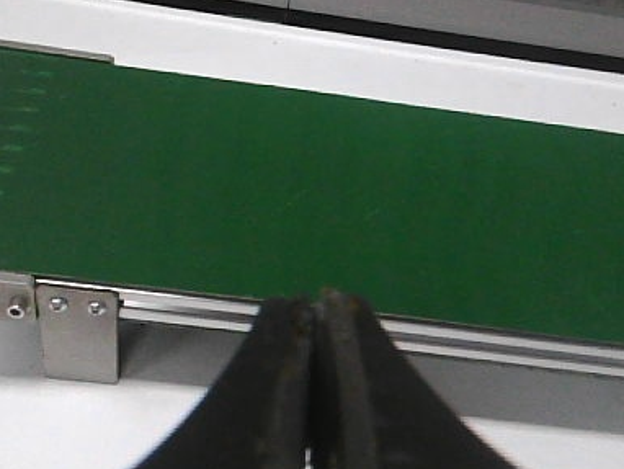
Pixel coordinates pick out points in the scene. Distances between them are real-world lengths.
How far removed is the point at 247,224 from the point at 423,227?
0.085 metres

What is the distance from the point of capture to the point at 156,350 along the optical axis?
1.311 ft

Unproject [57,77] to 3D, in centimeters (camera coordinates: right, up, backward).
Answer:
(-13.4, 8.3, -41.8)

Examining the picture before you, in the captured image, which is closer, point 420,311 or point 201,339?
point 420,311

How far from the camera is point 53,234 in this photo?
34.9 cm

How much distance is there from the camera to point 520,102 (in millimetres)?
580

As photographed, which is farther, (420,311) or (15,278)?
(420,311)

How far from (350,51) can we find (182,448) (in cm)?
53.9

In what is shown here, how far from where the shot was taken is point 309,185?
1.292 feet

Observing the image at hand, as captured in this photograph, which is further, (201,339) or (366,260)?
(201,339)

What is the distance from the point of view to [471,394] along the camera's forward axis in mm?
412

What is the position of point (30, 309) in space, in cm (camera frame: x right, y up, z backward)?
(-11.7, -3.1, -33.9)

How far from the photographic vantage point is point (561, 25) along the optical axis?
1.977 ft

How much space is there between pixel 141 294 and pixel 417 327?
119mm

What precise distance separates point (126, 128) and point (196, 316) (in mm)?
113

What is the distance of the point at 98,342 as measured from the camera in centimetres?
35.9

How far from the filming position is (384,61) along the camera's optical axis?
58.9cm

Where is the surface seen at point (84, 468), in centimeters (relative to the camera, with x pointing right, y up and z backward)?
(-9.8, -10.0, -35.7)

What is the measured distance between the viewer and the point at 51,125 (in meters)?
0.395

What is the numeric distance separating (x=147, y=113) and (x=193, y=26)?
7.61 inches

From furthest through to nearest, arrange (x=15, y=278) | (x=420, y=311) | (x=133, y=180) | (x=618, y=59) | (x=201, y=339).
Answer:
1. (x=618, y=59)
2. (x=201, y=339)
3. (x=133, y=180)
4. (x=420, y=311)
5. (x=15, y=278)

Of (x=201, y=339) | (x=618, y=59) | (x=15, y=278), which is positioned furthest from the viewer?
(x=618, y=59)

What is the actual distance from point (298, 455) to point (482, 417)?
34.1 cm
